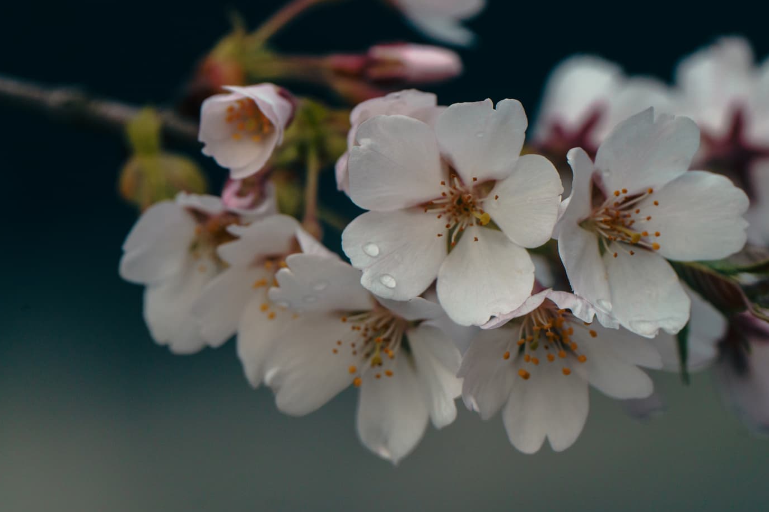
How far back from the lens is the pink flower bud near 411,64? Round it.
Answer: 0.15 m.
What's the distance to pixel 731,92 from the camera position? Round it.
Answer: 0.20 m.
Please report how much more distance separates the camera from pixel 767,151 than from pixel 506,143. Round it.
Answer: 0.08 m.
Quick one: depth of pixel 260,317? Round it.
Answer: 0.13 m.
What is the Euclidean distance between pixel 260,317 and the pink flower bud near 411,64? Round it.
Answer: 0.04 m.
